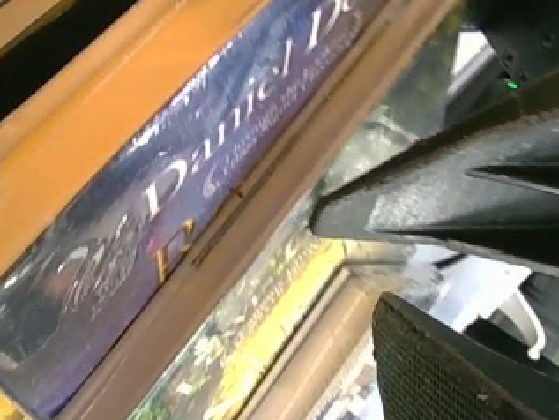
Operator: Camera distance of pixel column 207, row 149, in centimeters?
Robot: 12.2
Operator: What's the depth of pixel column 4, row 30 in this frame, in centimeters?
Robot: 11.2
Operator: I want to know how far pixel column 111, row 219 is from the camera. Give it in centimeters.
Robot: 10.5
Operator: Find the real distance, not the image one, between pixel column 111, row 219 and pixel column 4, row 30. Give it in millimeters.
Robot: 39
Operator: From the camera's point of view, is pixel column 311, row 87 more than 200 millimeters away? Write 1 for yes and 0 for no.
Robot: 0
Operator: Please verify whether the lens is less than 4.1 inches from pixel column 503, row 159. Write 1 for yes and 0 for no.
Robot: 0
